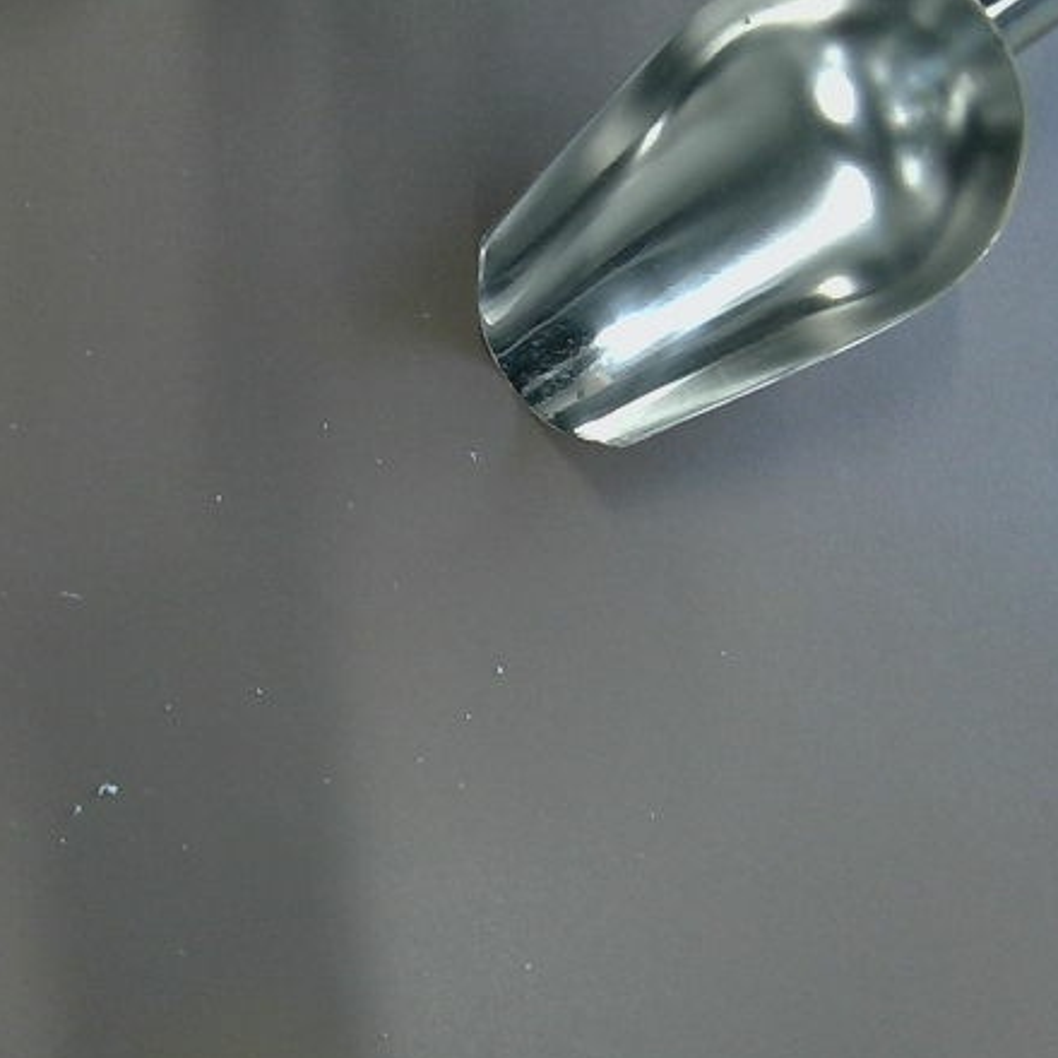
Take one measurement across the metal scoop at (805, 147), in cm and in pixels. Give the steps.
True size ≈ 9.5 cm
Edge pixels: (689, 25), (943, 290)
Size in the image = √((943 - 689)² + (290 - 25)²) = 367 px
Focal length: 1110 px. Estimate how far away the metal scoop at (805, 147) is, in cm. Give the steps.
Distance = focal length · true size / size in the image = 1110 · 9.5 / 367 = 28.7 cm
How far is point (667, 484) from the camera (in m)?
0.323
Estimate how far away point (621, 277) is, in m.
0.302
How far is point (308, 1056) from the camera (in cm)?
32.3
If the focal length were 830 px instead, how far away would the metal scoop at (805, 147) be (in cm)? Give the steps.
Distance = focal length · true size / size in the image = 830 · 9.5 / 367 = 21.5 cm
